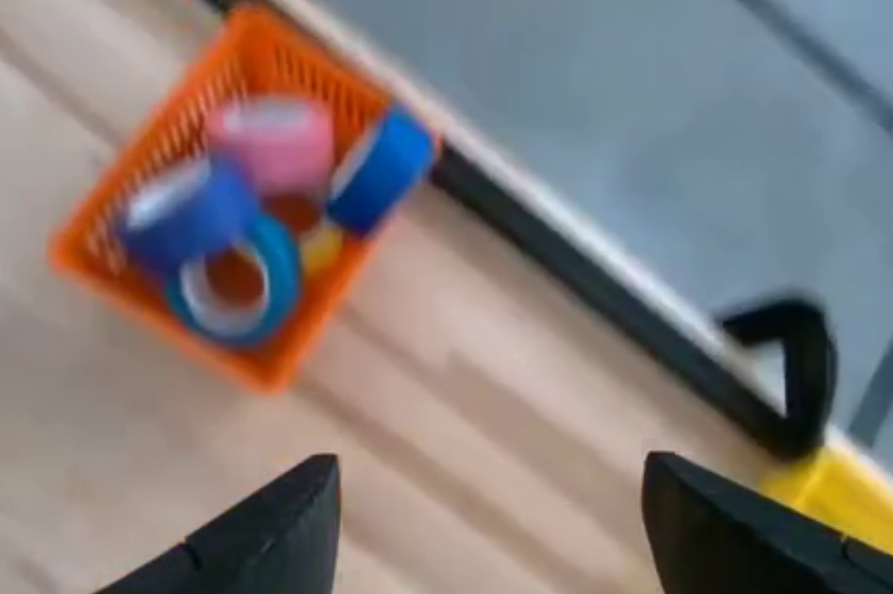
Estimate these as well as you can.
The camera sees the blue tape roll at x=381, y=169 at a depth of 0.288m.
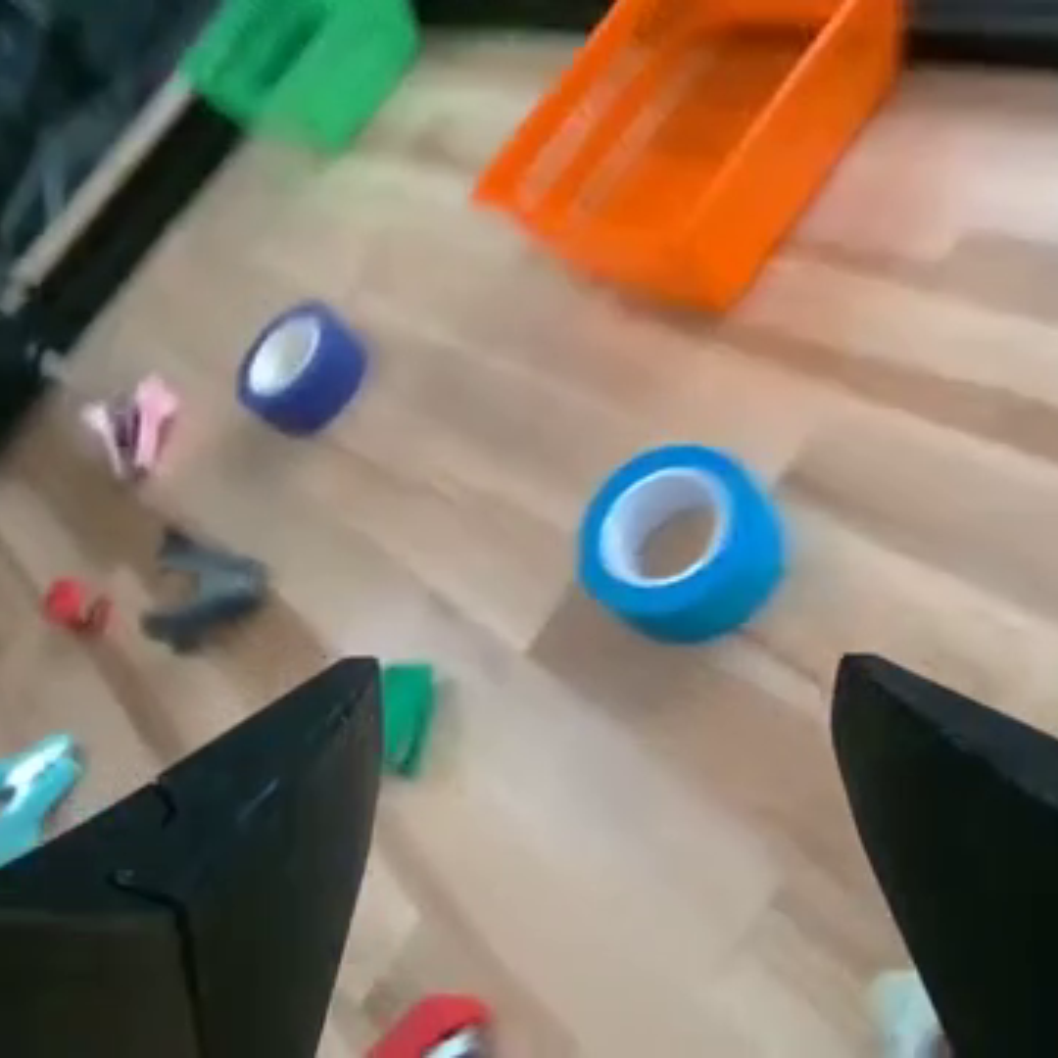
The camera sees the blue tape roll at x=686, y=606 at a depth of 0.287m.
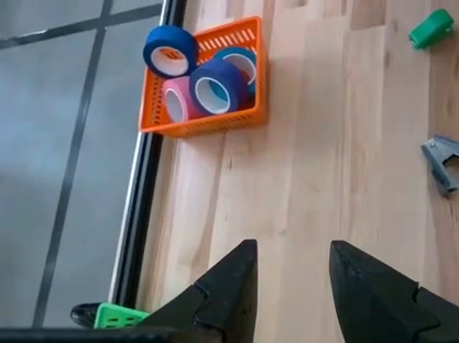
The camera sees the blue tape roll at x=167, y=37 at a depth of 0.389m.
